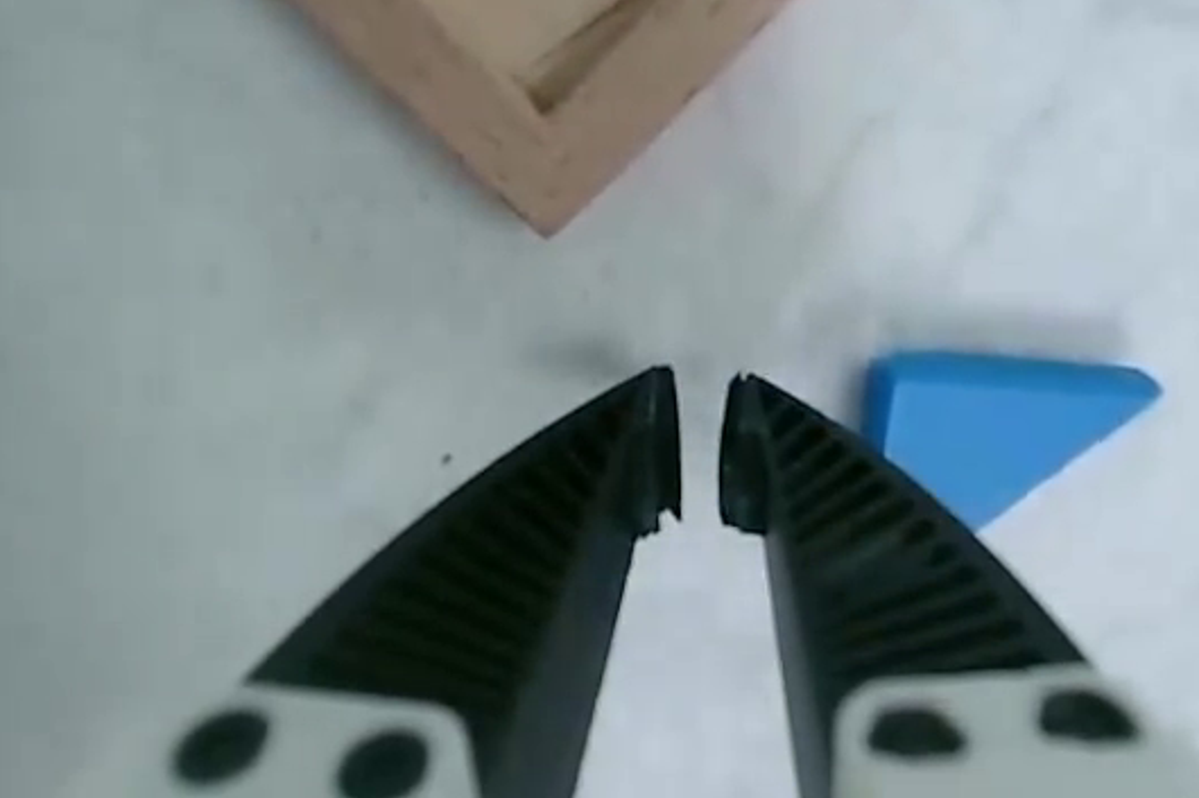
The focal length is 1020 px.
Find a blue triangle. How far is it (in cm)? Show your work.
Position in the image: (989, 417)
Edge pixels: (1003, 512), (1014, 356)
Apparent span = sqrt((1014 - 1003)^2 + (512 - 356)^2) = 156 px
Actual span ≈ 1.9 cm
Depth = focal length * actual span / apparent span = 1020 * 1.9 / 156 = 12.4 cm
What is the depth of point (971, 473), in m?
0.12
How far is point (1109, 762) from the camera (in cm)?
7.0
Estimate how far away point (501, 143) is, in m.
0.11
